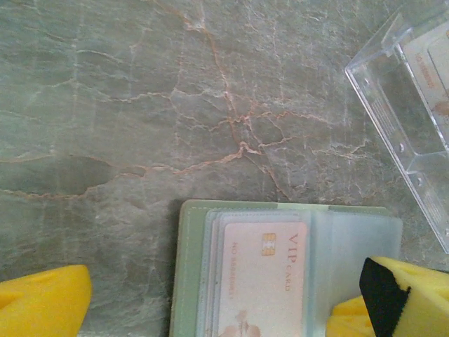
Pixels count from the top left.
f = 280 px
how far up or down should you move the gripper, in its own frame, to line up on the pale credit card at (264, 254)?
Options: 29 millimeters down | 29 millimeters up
29 millimeters down

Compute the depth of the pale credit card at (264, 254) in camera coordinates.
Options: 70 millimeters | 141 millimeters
141 millimeters

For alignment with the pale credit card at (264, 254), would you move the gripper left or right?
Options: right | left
right

